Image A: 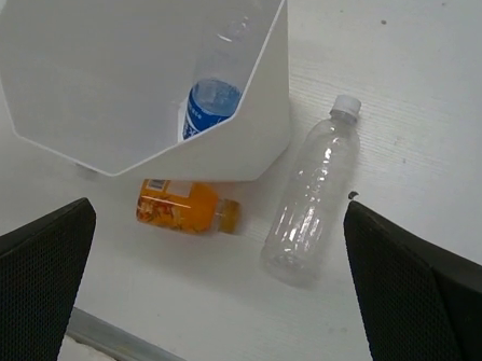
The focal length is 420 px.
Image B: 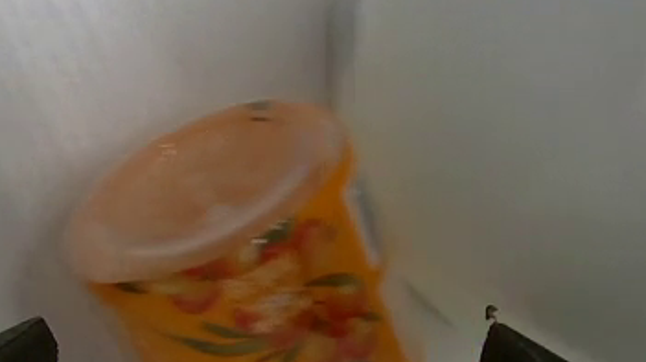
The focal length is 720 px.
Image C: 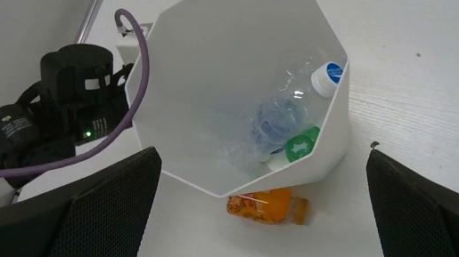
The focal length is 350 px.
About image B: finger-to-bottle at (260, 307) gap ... 20 mm
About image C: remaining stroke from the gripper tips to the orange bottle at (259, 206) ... 138 mm
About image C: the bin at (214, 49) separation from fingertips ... 295 mm
